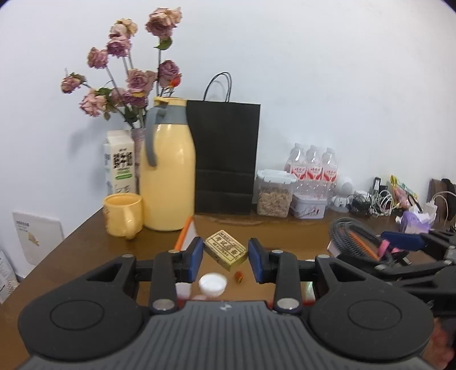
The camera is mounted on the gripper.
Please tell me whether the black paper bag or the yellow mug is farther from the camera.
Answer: the black paper bag
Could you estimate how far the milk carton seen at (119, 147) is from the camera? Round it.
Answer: ~20 inches
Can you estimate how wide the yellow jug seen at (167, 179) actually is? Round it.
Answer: ~5 inches
